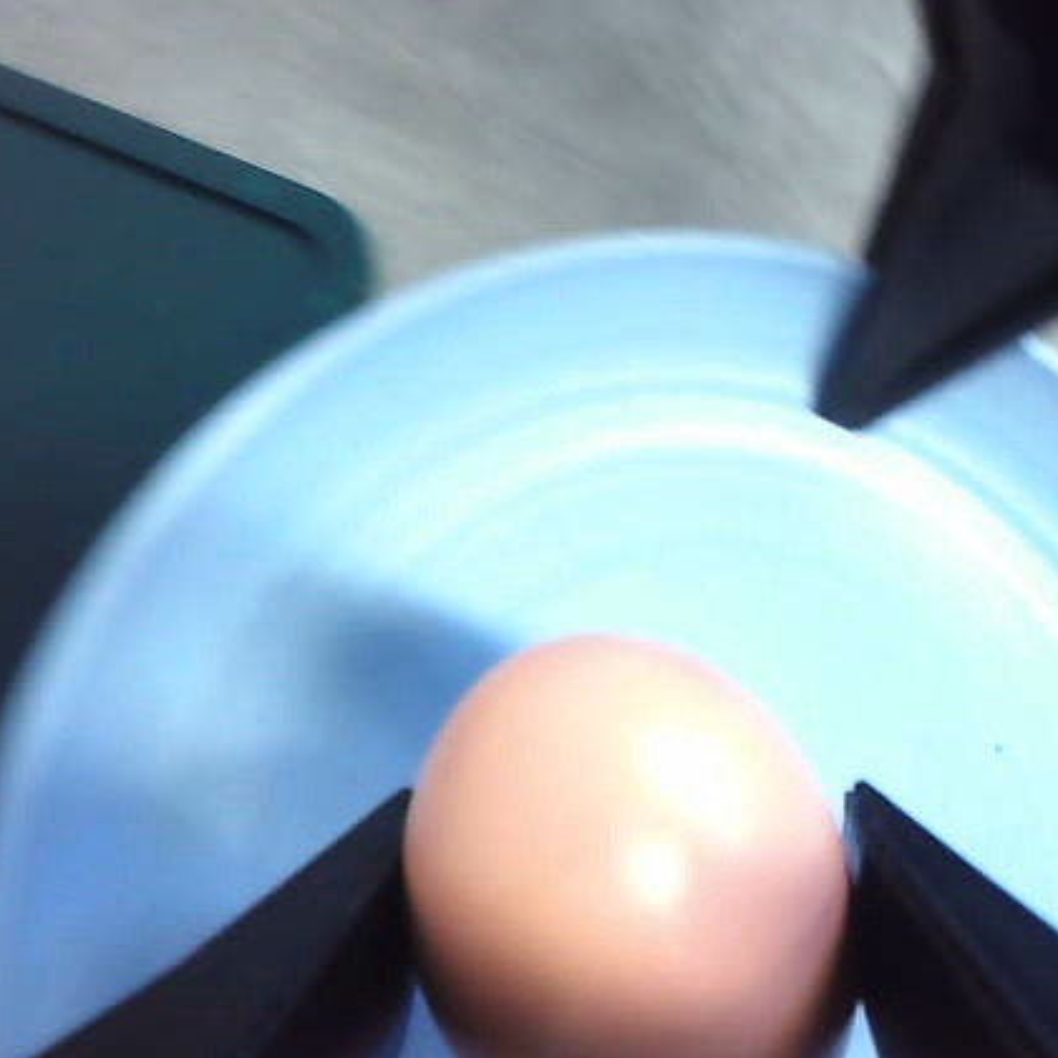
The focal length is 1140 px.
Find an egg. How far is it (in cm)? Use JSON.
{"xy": [628, 875], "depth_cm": 9.6}
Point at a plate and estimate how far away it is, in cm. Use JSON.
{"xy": [986, 598], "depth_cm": 21.4}
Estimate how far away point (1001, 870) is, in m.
0.200
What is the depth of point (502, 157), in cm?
32.8
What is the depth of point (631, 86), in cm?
34.4
